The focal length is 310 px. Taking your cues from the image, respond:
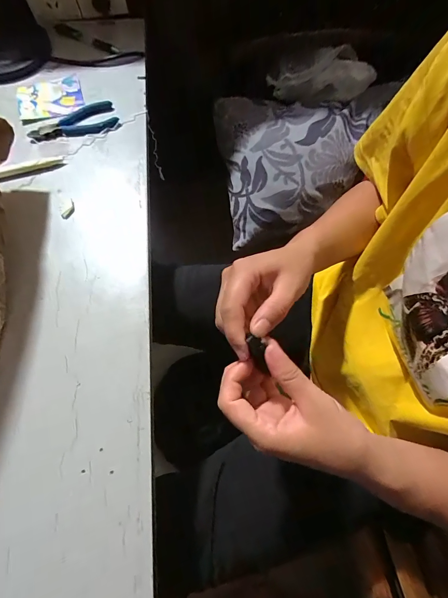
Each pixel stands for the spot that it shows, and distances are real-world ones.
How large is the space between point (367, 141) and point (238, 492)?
45.8 centimetres

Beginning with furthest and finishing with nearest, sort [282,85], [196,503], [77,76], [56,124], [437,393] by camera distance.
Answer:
[282,85] → [77,76] → [56,124] → [196,503] → [437,393]

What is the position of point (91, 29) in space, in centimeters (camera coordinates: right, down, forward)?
(-23.7, -48.1, 55.7)

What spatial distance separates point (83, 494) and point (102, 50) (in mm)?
657

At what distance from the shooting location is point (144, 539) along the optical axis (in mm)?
272

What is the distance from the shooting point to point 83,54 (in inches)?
20.80

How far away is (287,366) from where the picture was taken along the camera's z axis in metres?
0.236

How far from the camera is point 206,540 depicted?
0.369 m

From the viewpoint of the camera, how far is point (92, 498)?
28.5 centimetres

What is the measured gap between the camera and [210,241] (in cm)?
69.3

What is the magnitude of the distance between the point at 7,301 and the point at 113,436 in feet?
0.638

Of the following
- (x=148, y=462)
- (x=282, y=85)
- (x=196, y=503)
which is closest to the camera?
(x=148, y=462)

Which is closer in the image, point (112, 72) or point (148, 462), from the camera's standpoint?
point (148, 462)

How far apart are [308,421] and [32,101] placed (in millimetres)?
595

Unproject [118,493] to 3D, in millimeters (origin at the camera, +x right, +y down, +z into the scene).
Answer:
(-97, 179, 287)

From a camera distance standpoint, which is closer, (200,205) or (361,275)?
(361,275)

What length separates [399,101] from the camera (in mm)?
312

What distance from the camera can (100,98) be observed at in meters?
0.489

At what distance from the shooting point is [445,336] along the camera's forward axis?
25.1 centimetres

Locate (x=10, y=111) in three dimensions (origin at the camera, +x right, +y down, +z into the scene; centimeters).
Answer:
(-34.4, -30.2, 50.2)

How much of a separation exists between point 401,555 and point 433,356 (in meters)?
0.452

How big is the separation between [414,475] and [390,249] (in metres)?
0.202

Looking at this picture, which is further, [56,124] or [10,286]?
[56,124]
